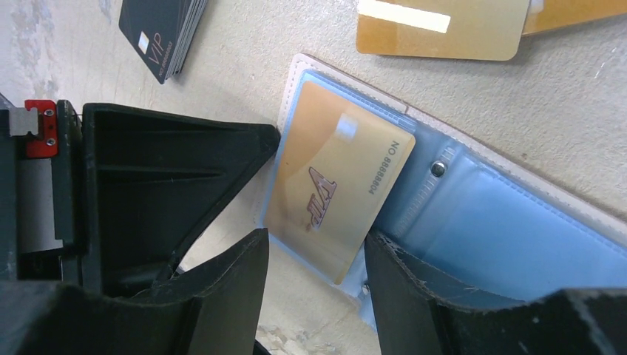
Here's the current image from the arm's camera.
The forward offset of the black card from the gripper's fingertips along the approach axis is 11 centimetres.
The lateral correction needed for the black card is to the left.
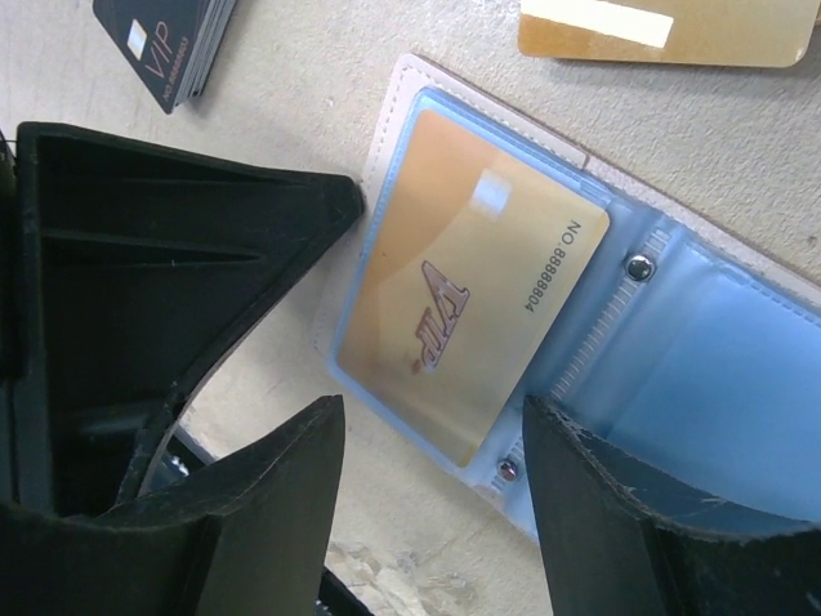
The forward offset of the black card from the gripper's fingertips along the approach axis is 11 centimetres.
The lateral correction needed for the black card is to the left.
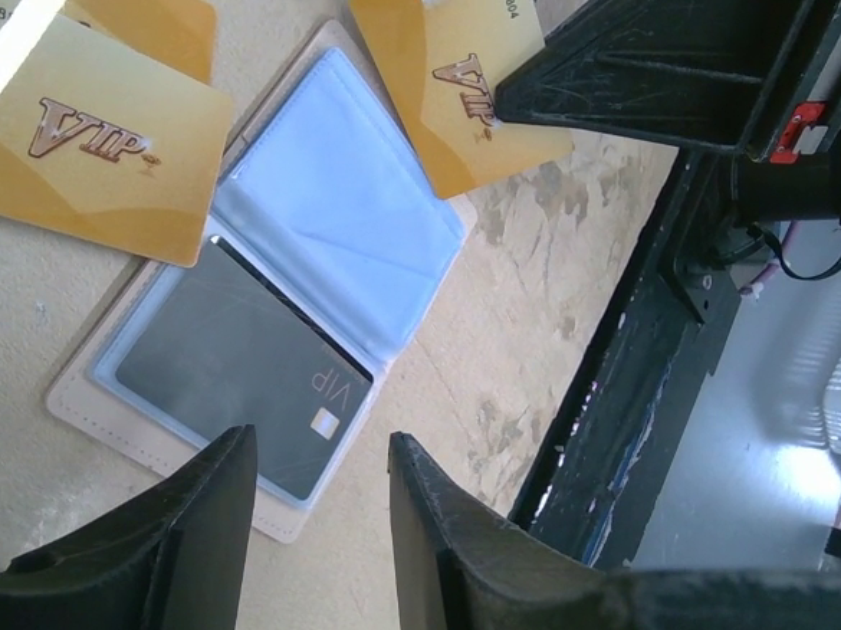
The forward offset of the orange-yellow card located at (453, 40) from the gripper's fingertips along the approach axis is 13 centimetres.
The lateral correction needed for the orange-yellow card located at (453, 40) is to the right.
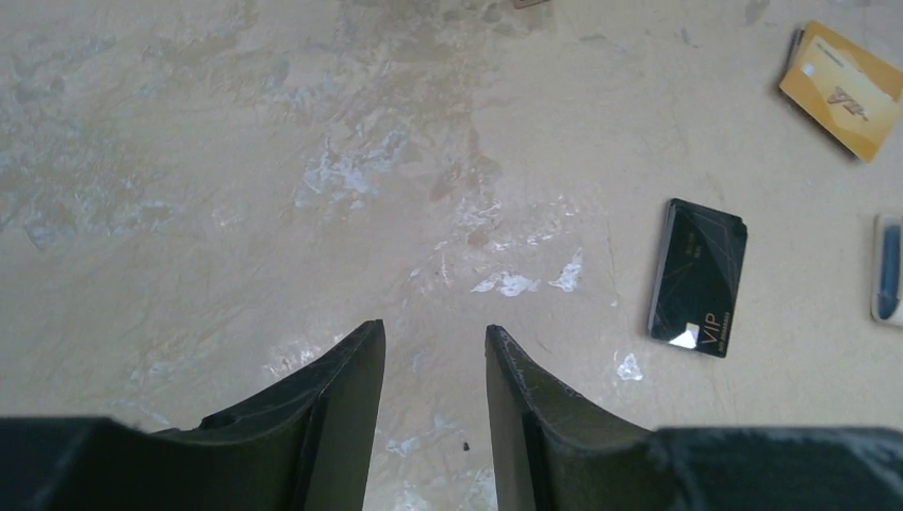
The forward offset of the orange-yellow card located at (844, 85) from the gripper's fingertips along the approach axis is 23 centimetres.
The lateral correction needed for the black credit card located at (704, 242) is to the right.
